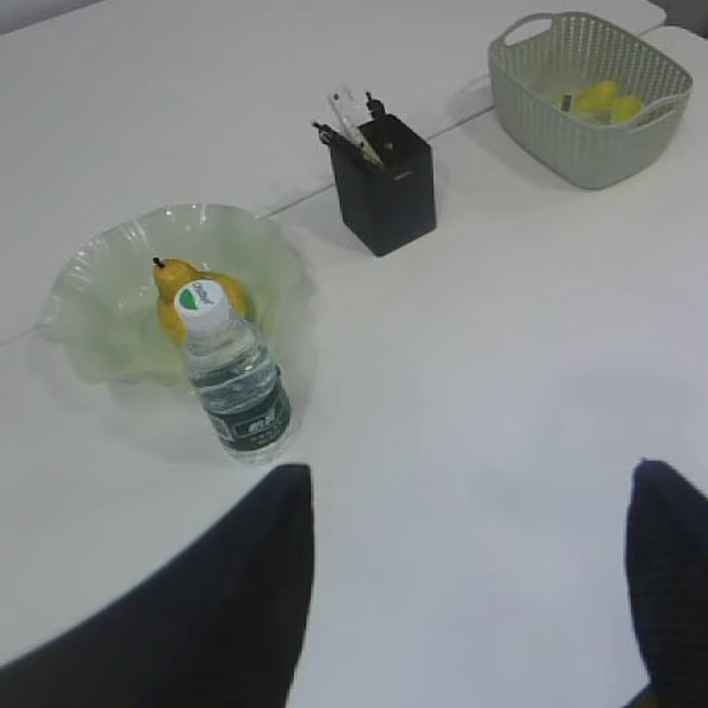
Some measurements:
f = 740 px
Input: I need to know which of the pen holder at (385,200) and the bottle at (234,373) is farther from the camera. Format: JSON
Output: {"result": "pen holder"}
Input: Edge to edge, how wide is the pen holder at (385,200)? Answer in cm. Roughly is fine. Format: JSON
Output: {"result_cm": 10}
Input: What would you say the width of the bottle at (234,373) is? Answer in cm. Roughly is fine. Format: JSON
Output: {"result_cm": 6}
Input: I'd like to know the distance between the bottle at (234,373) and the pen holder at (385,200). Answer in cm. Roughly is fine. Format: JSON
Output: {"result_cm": 25}
